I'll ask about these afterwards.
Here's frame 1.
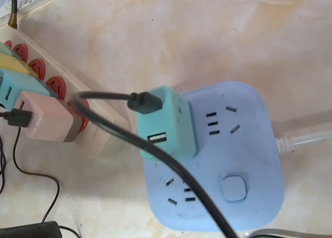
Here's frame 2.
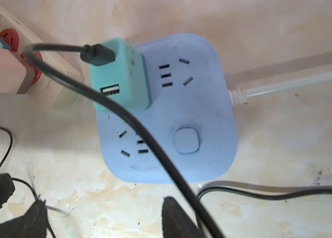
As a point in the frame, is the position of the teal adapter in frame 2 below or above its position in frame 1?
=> above
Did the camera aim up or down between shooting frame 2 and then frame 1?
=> up
